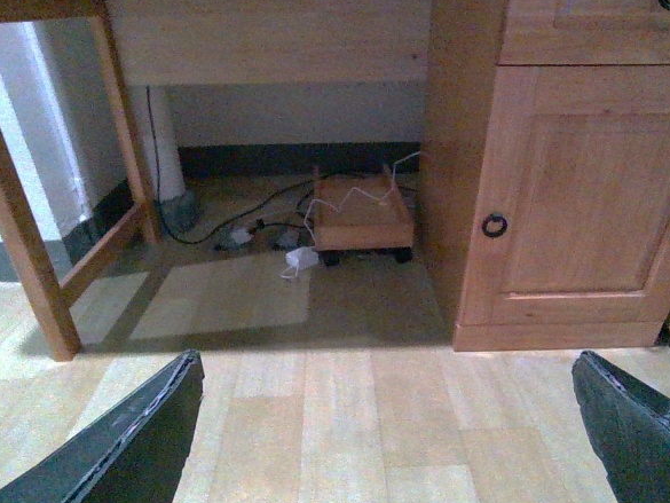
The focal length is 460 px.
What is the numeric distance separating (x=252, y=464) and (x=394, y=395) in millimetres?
269

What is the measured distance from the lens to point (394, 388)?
0.82 metres

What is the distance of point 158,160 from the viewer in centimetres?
127.5

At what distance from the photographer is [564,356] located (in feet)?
2.87

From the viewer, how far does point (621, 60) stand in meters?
0.65

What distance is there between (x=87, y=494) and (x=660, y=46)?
825 millimetres

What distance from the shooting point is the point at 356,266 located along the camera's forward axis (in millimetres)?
1180

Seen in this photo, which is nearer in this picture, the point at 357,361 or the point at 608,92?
the point at 608,92

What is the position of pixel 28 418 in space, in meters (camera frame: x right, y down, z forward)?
(-0.525, 0.287, 0.779)

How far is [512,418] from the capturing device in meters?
0.75

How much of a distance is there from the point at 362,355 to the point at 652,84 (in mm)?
658

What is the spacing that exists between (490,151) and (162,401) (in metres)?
0.72

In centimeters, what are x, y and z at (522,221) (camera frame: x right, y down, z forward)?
(32.3, -5.1, 77.6)

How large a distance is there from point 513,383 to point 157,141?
1.06m

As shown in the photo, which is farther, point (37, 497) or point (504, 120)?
point (504, 120)

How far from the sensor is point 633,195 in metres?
0.75

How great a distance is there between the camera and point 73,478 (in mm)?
64

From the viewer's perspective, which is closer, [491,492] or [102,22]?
[491,492]

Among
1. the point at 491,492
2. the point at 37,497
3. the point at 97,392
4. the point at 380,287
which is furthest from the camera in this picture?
the point at 380,287

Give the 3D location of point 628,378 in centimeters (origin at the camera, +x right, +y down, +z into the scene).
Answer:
(5.6, 2.4, 8.5)

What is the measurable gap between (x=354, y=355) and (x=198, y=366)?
0.82 metres

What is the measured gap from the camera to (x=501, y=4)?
631mm

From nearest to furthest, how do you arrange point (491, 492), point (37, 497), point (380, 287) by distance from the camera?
point (37, 497)
point (491, 492)
point (380, 287)
